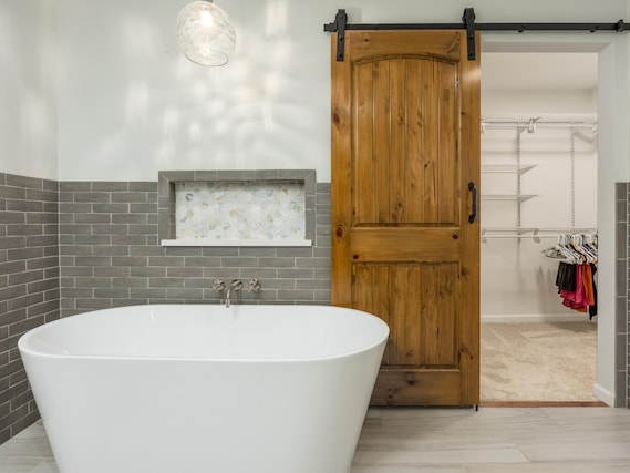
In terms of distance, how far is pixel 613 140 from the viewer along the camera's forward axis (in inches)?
83.9

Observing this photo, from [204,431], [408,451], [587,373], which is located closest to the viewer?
[204,431]

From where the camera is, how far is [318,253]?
2254 millimetres

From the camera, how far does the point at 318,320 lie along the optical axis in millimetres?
2077

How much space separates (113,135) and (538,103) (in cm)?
408

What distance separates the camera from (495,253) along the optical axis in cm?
391

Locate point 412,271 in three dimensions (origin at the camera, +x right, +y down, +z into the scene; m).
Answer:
(0.57, 0.21, 2.15)

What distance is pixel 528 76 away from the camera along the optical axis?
12.0ft

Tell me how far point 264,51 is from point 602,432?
2.80 metres

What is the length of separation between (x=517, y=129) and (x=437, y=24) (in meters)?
2.23

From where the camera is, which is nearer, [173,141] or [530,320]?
[173,141]

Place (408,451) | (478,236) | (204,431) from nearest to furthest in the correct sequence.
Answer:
(204,431), (408,451), (478,236)

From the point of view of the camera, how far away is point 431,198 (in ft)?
6.99

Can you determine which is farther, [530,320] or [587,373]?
[530,320]

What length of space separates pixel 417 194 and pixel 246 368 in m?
1.39

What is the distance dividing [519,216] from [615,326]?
1.96 meters

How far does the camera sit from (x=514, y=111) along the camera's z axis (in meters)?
3.94

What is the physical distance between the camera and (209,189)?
7.89 feet

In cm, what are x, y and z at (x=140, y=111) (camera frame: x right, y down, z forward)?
(-106, -76, 229)

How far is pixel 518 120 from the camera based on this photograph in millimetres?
3763

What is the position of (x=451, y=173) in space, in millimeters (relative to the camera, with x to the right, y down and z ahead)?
(793, -367, 2130)

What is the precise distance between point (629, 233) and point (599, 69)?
3.37 feet

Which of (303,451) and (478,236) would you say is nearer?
(303,451)
